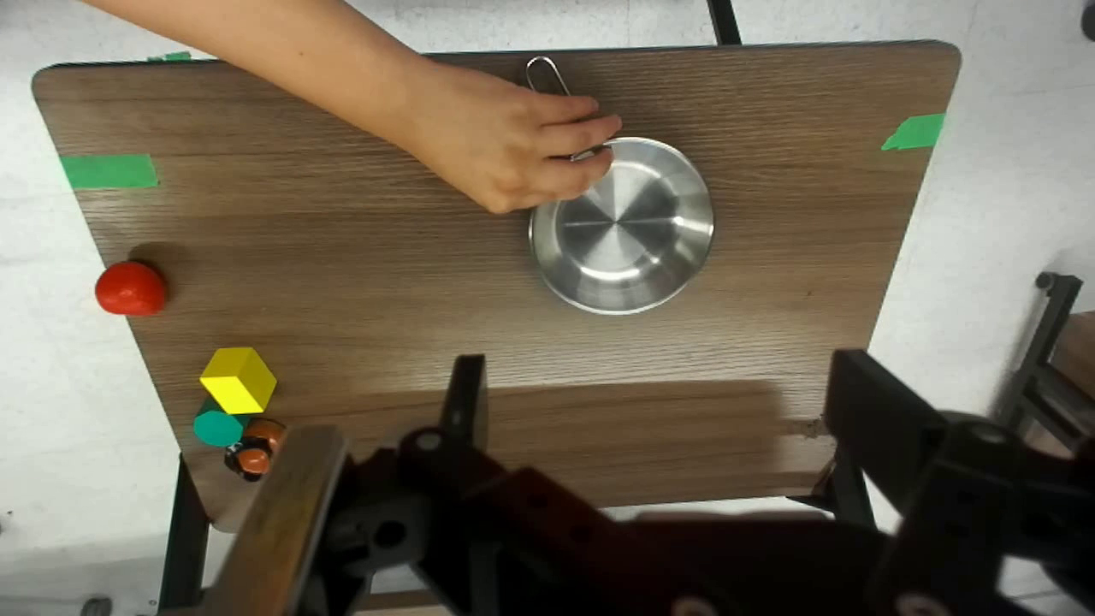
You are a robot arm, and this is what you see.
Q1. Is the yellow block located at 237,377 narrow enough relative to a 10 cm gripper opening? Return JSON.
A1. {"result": true}

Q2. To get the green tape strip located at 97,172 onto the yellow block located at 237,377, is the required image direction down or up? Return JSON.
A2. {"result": "down"}

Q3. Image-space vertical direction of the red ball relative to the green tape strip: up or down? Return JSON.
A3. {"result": "down"}

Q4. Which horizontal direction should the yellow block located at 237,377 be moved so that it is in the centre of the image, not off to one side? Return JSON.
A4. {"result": "right"}

